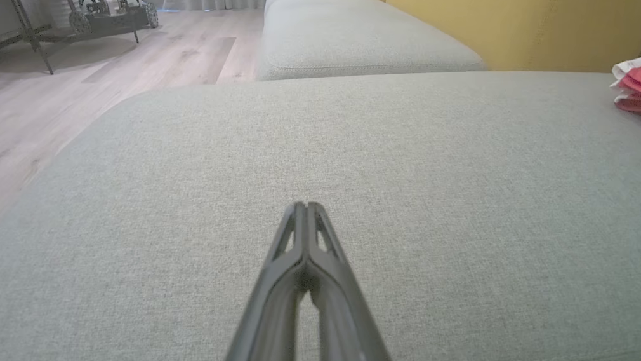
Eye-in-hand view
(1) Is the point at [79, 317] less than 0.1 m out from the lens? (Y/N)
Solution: N
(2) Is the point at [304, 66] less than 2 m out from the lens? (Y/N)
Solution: Y
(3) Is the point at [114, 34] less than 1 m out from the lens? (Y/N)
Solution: N
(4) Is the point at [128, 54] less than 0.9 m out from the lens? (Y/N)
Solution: N
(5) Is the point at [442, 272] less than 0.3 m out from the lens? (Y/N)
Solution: Y
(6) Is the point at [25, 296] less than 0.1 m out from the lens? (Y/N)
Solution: N
